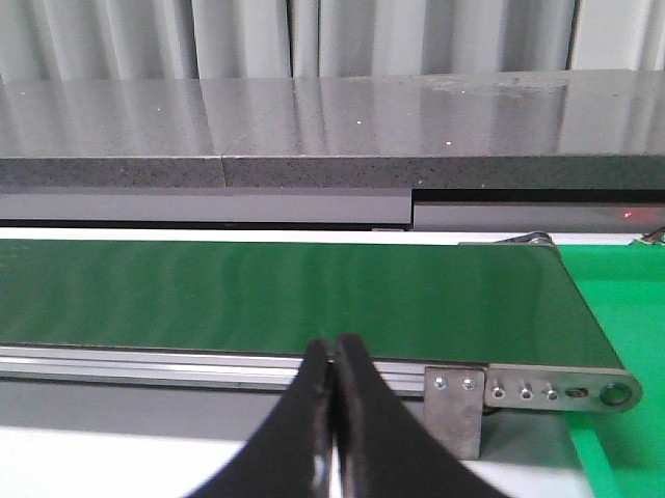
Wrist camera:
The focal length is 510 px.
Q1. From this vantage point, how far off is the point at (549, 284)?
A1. It's roughly 36.0 cm from the lens.

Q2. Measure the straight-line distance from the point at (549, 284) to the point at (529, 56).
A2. Close to 90.5 cm.

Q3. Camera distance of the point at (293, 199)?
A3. Approximately 62.0 cm.

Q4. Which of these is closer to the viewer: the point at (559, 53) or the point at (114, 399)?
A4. The point at (114, 399) is closer.

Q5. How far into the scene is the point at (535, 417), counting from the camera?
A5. It's about 33.9 cm away.

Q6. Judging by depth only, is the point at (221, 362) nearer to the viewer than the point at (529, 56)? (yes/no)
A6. Yes.

